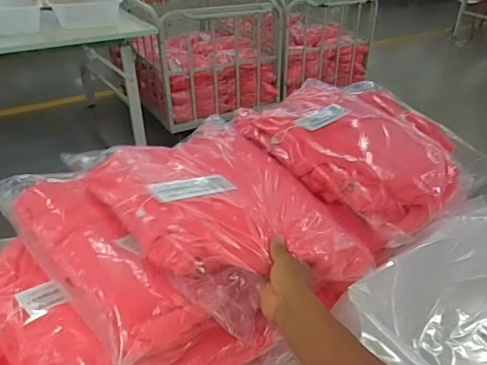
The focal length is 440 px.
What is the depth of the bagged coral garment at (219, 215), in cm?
64.4
